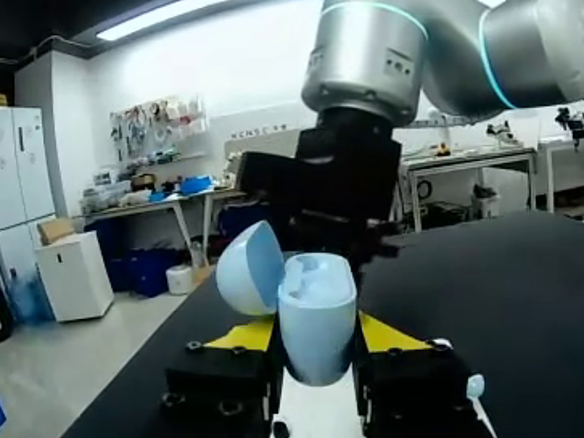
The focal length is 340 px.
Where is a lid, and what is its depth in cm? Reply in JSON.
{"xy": [248, 268], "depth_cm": 10.2}
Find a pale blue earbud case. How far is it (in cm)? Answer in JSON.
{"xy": [316, 332], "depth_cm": 9.6}
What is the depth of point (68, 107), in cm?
277.5
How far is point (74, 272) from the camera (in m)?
1.930
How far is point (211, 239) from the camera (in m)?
2.829
